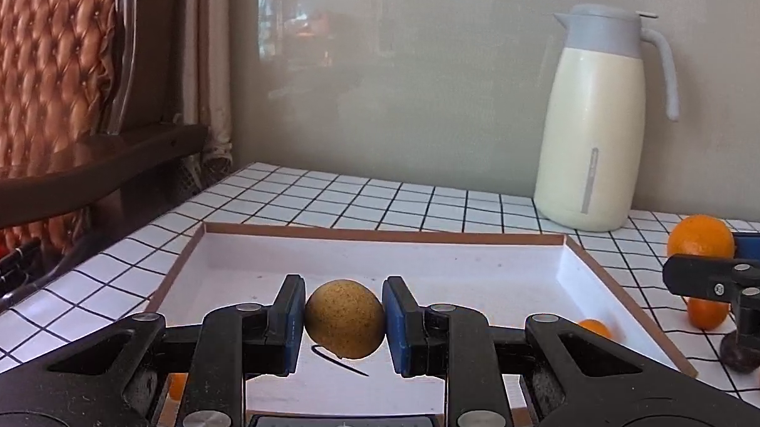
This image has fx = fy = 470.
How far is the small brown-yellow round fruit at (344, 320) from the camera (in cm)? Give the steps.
Physical span ≈ 2.3 cm
Edge pixels: (344, 279), (344, 358)
Span in pixels = 358 - 279 = 79 px
Distance from the camera = focal length · physical span / span in pixels = 470 · 2.3 / 79 = 13.7 cm
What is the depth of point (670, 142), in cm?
58.0
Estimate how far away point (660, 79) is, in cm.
56.4
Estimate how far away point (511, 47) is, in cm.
62.4
